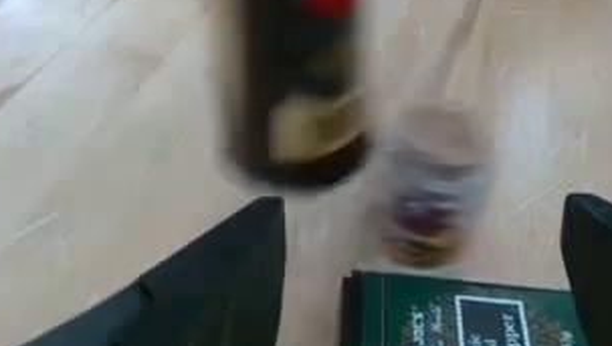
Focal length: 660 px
Say the depth of the point at (354, 134). Roughly is fine.
Answer:
Depth: 17cm.
Give me the depth of the point at (461, 241). Roughly is fine.
Answer:
It's about 25cm away.
need distance the point at (99, 138) to the point at (43, 245)
Roughly is fine.
Answer:
About 5cm apart.
